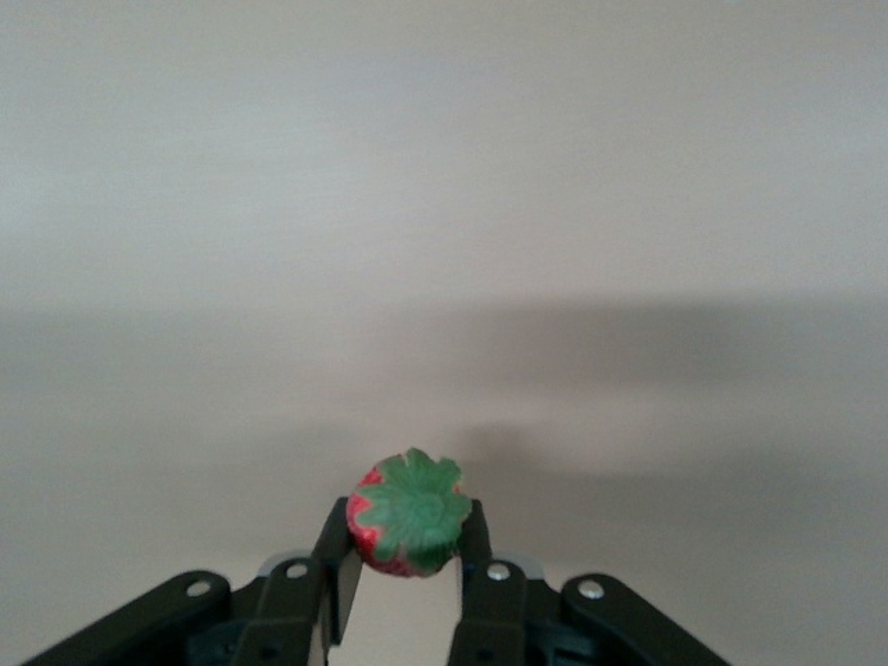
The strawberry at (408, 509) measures 2.9 centimeters across.
